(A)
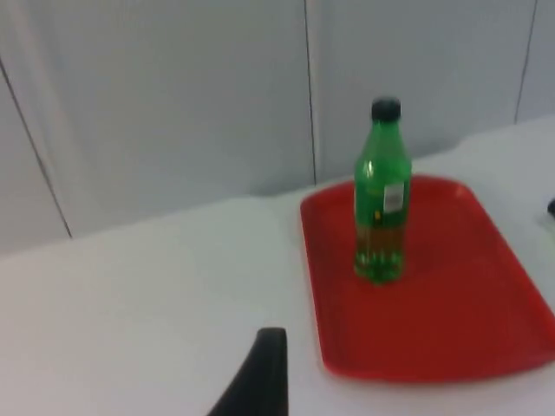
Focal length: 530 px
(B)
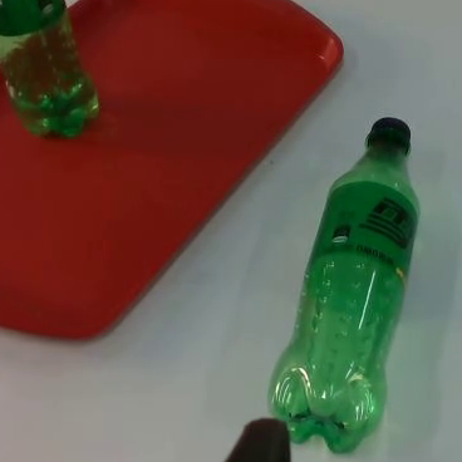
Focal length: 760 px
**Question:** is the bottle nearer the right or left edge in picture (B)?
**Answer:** right

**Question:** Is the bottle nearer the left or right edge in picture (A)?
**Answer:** right

